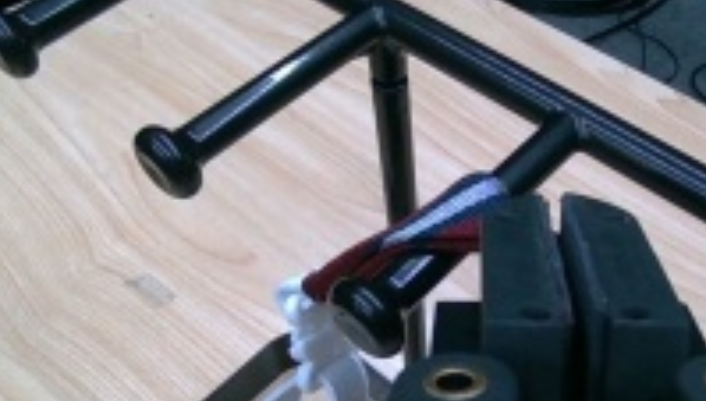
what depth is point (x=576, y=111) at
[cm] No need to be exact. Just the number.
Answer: 12
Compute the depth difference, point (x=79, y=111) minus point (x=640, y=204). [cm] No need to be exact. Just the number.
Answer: 7
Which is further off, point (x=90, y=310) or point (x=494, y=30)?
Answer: point (x=494, y=30)
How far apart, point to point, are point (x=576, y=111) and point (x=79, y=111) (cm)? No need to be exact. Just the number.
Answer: 35
